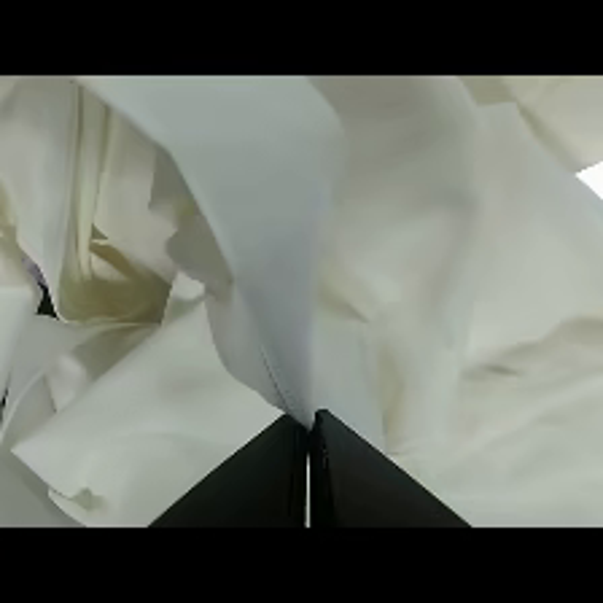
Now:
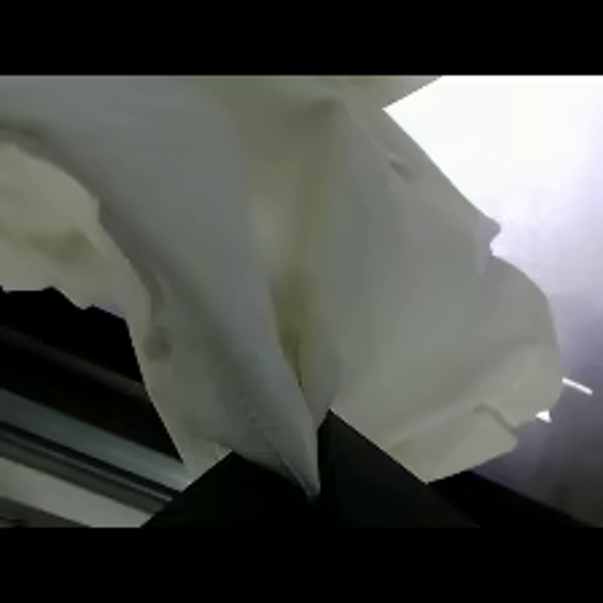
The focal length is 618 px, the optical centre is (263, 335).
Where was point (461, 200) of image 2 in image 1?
out of view
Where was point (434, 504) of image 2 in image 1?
on the gripper
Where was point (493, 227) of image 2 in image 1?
out of view
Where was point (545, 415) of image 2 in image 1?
out of view
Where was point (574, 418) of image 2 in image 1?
out of view
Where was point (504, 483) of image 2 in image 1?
out of view
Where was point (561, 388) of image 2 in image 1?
out of view
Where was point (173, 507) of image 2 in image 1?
on the gripper
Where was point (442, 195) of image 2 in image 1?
out of view
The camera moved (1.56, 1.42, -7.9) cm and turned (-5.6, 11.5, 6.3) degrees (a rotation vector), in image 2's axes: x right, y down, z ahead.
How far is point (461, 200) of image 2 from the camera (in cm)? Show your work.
In image 1: out of view, so can't triangulate
Depth by eye ≈ 35.2 cm
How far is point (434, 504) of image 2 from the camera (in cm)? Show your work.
In image 1: it moves with the camera, so can't triangulate
Depth by eye ≈ 10.9 cm
